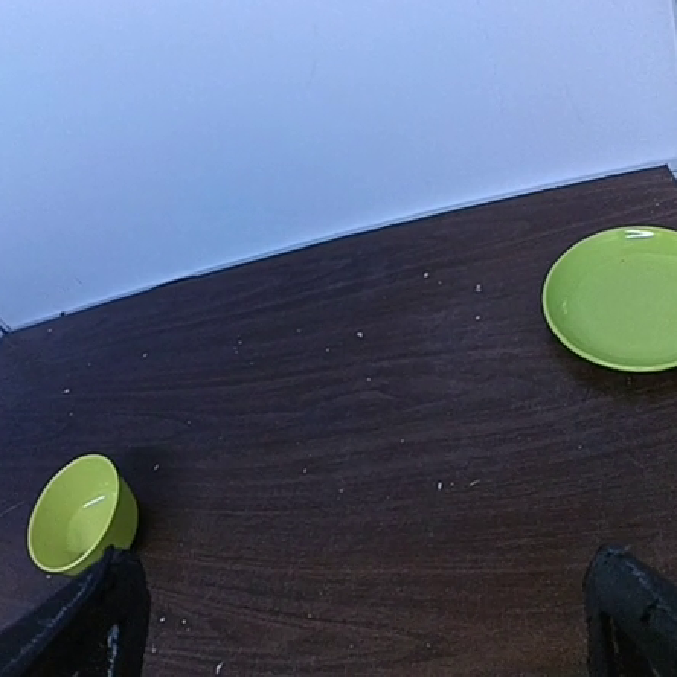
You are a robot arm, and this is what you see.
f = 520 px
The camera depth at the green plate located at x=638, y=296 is 347 mm.
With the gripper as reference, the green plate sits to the right.
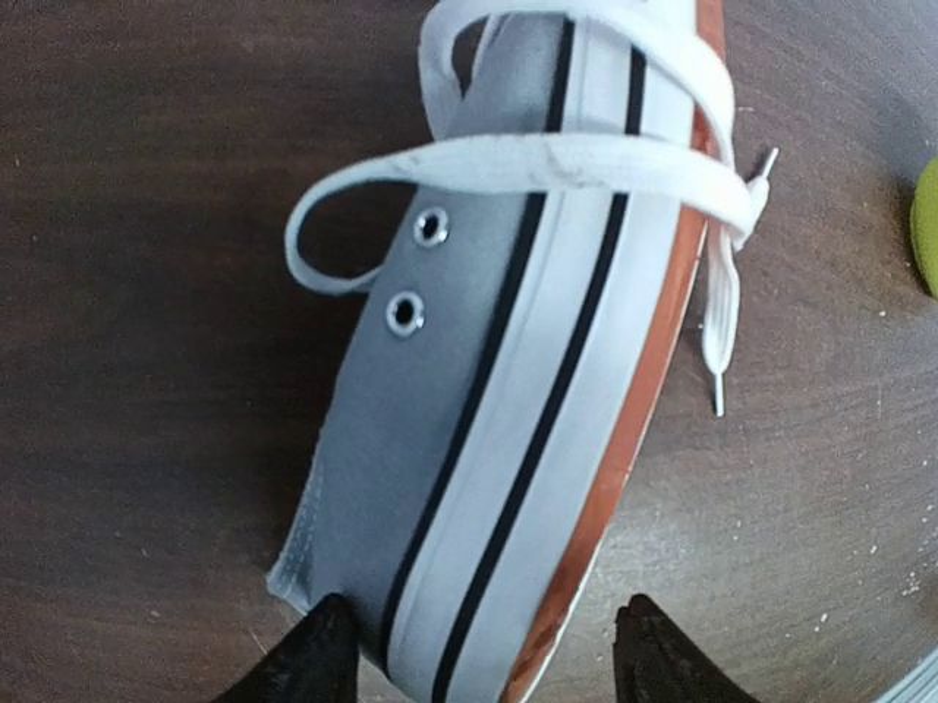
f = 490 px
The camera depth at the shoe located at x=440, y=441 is 75 mm.
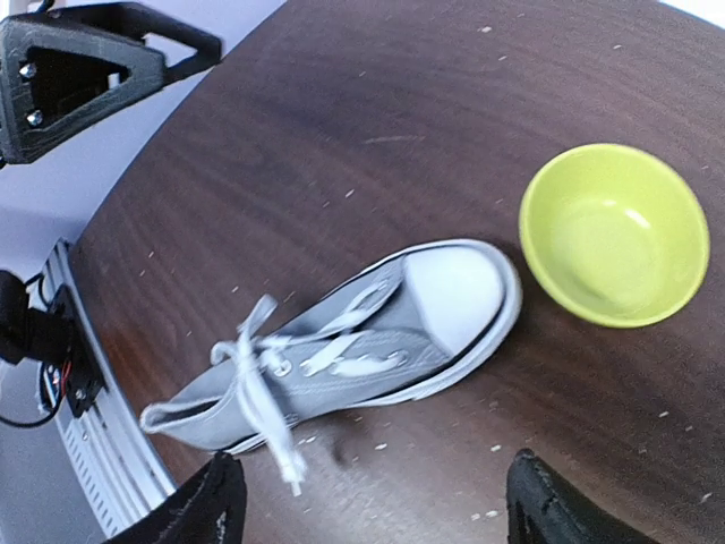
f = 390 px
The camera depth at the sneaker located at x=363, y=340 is 199 mm.
